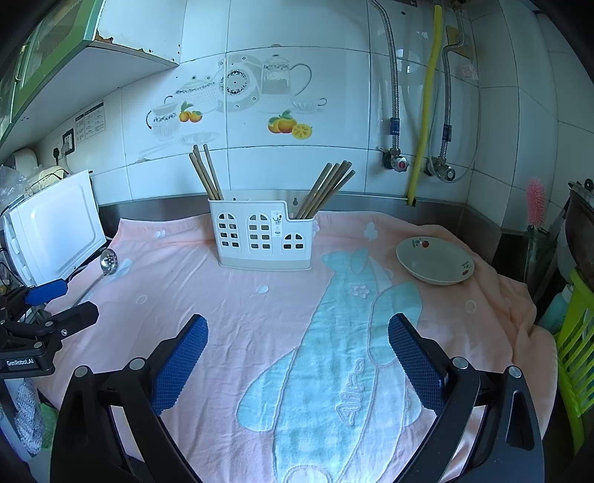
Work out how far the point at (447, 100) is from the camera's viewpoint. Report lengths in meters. About 0.355 meters
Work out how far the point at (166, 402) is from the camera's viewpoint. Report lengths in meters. About 0.057 meters
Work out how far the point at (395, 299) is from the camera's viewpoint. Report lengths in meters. About 0.369 meters
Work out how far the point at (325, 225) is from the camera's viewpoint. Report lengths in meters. About 0.535 meters
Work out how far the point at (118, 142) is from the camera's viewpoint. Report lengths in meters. About 0.449 meters
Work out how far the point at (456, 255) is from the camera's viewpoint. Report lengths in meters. About 0.437 meters
